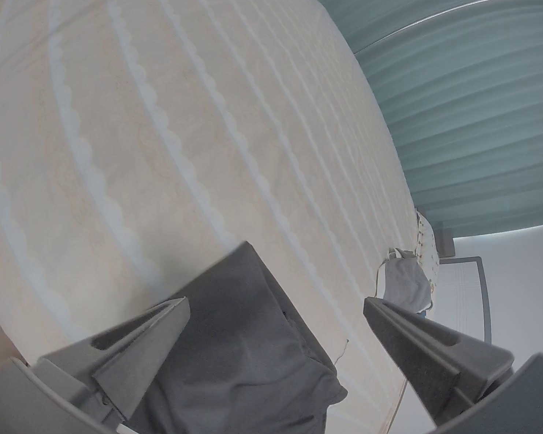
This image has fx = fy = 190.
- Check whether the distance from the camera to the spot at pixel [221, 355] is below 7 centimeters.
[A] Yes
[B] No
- [B] No
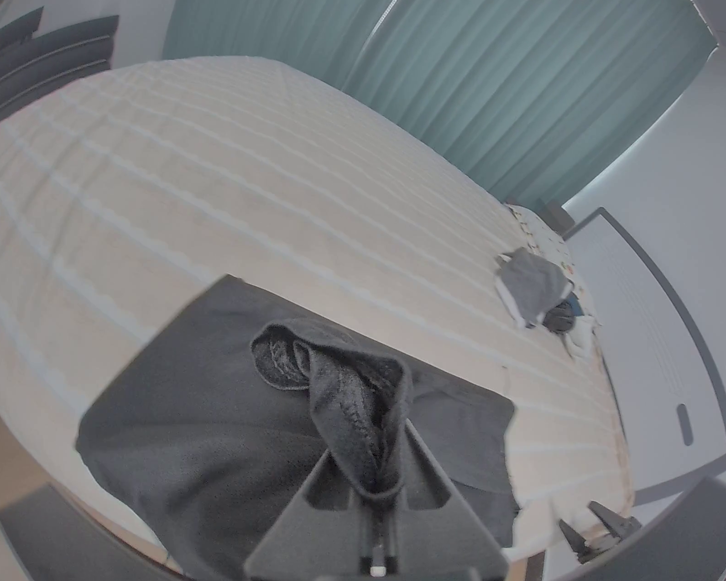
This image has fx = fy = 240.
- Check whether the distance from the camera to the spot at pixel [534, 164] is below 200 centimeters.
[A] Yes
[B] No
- [A] Yes
